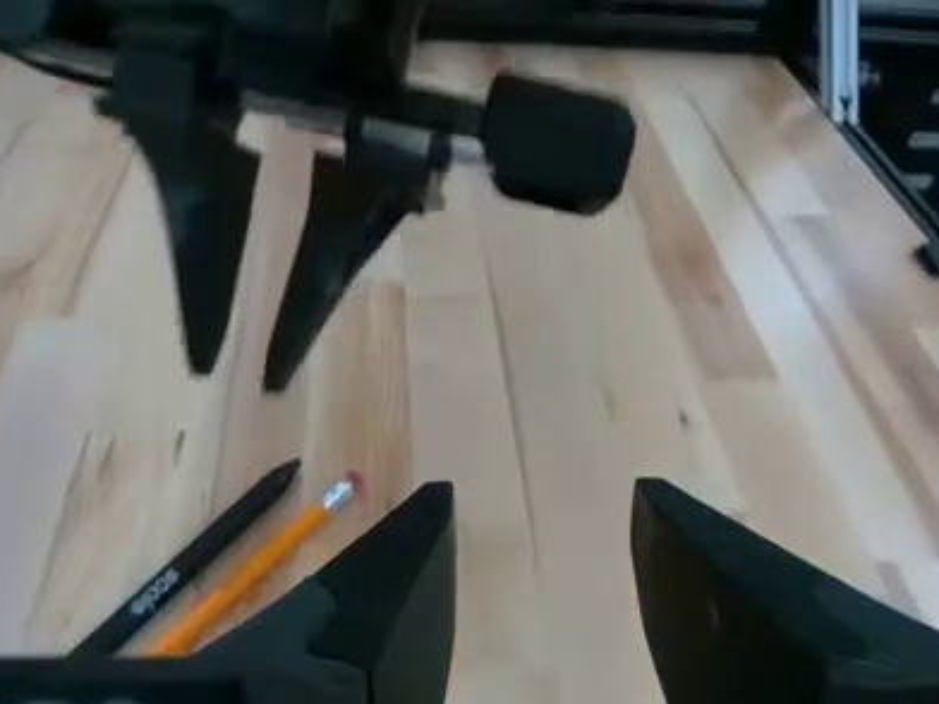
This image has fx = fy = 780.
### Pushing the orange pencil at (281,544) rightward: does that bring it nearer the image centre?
yes

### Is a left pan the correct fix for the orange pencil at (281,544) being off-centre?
yes

